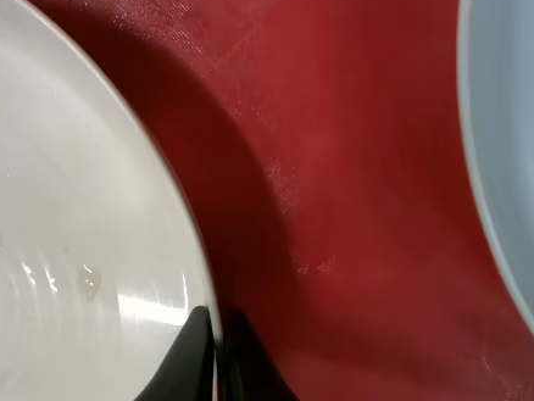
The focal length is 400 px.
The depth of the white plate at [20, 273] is 114 millimetres.
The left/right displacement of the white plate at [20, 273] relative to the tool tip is 57 millimetres to the left.
